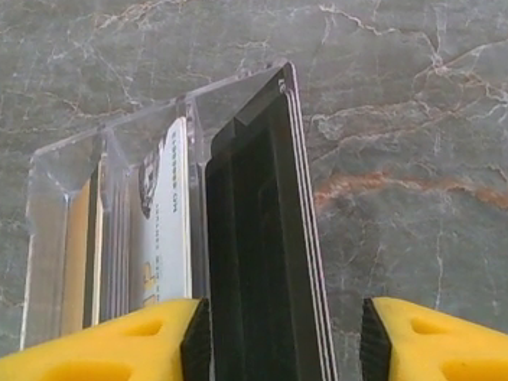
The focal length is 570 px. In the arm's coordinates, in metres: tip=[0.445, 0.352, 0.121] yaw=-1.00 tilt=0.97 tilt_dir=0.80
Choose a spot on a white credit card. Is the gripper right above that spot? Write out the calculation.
White credit card: at (160, 247)
Where the gripper would land: (333, 342)
Error right in the picture ≈ -0.055 m
Error up in the picture ≈ 0.028 m
Picture right, in the arm's axes = (cos(yaw), sin(yaw)) = (cos(-1.00), sin(-1.00)) = (0.540, -0.841)
Picture up, in the arm's axes = (-sin(yaw), cos(yaw)) = (0.841, 0.540)
Move = error right * picture right + error up * picture up = -0.055 * (0.540, -0.841) + 0.028 * (0.841, 0.540) = (-0.006, 0.061) m
Goal = tip + move = (0.445, 0.352) + (-0.006, 0.061) = (0.439, 0.413) m
Length of the move = sqrt((-0.006)^2 + 0.061^2) = 0.061 m
Lined up (within 0.02 m)? 0.061 >= 0.02, so no
